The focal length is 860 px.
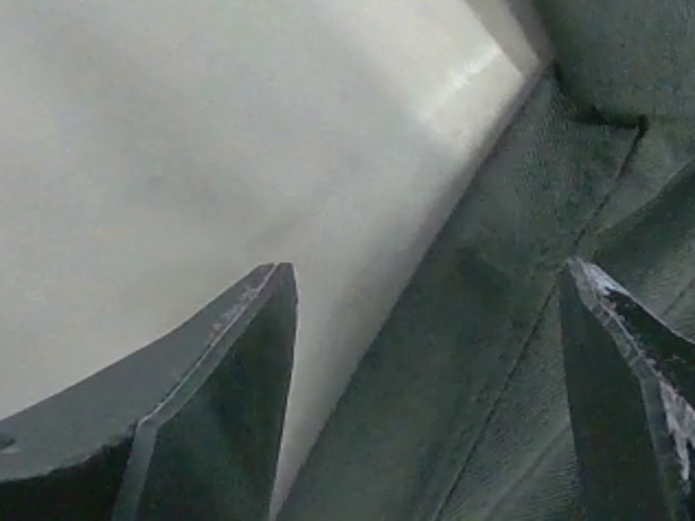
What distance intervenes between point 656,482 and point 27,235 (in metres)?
0.121

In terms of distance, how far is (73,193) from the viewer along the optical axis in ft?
0.530

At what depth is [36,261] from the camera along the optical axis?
163 mm

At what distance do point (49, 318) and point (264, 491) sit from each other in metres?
0.062

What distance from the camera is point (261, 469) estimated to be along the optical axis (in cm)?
12.5

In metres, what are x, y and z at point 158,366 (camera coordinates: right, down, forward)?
(-0.021, 0.012, 0.101)

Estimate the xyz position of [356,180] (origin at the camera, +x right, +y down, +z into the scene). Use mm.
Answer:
(2, -16, 166)

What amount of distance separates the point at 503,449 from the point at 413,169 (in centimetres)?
5.9

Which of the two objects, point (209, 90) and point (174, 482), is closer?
point (174, 482)

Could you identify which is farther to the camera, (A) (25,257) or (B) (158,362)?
(A) (25,257)

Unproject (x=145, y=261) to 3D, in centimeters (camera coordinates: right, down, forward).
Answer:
(-3.8, 0.0, 16.5)

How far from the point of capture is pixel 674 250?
0.170m

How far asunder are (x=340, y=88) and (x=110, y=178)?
4.6 cm

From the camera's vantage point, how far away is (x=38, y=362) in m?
0.167

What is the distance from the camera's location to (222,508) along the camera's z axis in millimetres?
104

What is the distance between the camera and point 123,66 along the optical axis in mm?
158

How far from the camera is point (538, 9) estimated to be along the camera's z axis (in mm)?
158

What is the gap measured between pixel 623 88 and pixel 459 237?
0.043 m

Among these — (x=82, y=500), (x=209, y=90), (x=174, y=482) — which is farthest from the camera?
(x=209, y=90)

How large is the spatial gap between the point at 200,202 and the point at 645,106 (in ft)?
0.285

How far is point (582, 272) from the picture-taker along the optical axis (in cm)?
13.7

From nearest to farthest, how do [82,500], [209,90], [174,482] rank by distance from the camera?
[82,500] < [174,482] < [209,90]
